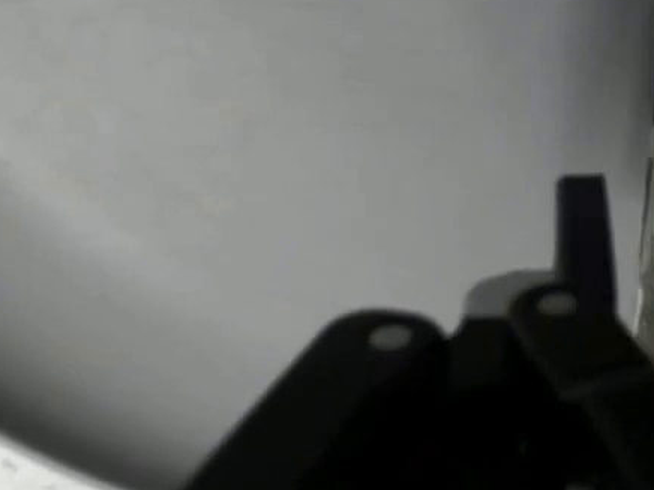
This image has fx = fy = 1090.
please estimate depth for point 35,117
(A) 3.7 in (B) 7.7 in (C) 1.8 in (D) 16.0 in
B
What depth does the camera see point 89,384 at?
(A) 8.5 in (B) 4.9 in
A
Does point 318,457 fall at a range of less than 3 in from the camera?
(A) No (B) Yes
A
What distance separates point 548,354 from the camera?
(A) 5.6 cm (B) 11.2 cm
B
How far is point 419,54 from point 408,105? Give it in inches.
0.4 in
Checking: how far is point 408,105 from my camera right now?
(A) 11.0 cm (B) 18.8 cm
B
